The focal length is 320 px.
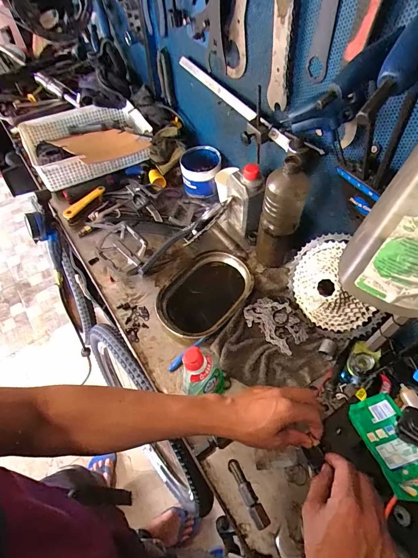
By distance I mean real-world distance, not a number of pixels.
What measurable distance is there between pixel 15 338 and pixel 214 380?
144.7 centimetres

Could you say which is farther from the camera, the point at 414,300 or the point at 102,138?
the point at 102,138

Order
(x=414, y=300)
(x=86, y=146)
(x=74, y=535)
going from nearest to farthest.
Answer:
(x=414, y=300), (x=74, y=535), (x=86, y=146)

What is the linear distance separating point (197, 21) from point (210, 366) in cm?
64.0

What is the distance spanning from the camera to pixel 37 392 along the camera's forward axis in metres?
0.38

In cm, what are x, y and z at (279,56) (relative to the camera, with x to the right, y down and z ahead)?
(11.1, -35.0, 50.9)

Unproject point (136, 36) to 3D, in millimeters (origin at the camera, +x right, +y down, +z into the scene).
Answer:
(-196, -651, 870)

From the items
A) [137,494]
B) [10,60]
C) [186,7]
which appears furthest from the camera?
[137,494]

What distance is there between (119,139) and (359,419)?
85.3cm

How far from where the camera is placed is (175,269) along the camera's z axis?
0.75 meters

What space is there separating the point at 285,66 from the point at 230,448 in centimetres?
62.4

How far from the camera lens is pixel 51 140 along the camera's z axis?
0.92m

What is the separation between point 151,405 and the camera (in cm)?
41.7

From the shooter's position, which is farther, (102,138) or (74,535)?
(102,138)

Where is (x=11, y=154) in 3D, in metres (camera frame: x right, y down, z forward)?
(-0.688, -0.432, 1.126)

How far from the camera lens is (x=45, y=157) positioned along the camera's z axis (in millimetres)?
926

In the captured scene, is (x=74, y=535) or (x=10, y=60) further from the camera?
(x=10, y=60)

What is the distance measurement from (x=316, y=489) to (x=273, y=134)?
0.55 m

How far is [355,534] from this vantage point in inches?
13.08

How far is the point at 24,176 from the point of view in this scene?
117.7cm

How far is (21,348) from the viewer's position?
1.56m

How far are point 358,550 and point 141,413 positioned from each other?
0.27 m

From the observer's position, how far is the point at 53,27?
65.6 centimetres
